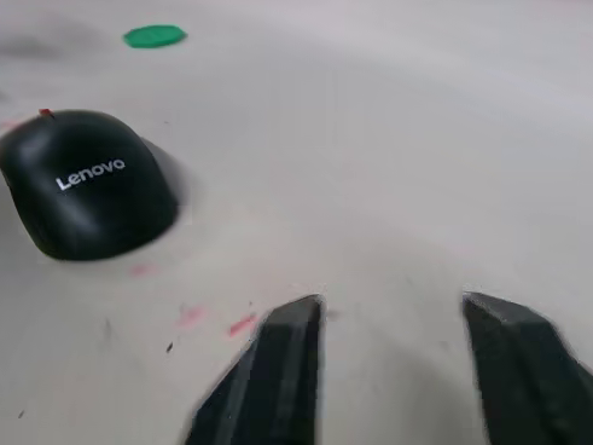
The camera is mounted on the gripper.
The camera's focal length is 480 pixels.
- Give me the width of the glossy mouse cover at pixel x=91, y=192, please. [millimetres] Number only.
= 62
- From this vantage point, how far off is the glossy mouse cover at pixel x=91, y=192 in millimetres? Number only.
= 190
